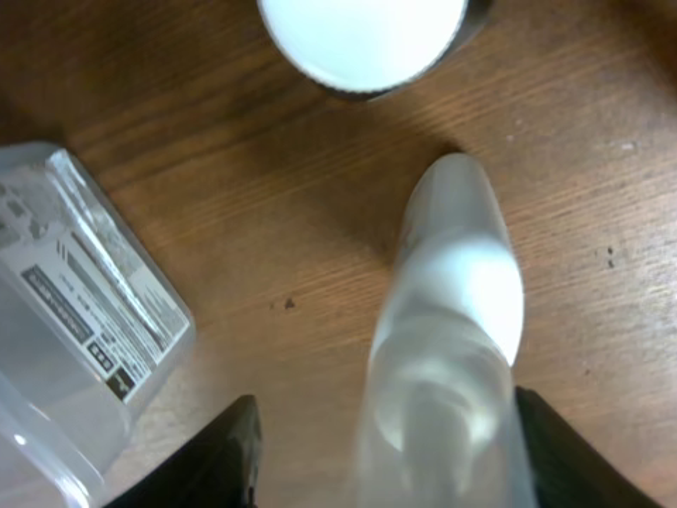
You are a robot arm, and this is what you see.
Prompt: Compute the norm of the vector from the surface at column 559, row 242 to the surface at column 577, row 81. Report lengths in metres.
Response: 0.063 metres.

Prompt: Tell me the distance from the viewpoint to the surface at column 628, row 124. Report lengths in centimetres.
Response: 16.0 centimetres.

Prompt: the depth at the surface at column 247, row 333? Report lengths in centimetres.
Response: 23.2 centimetres.

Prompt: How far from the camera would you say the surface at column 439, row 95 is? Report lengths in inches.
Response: 6.6 inches.

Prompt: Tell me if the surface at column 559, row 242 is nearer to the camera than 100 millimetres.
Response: No.

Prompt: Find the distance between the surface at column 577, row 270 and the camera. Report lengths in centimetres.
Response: 18.6 centimetres.

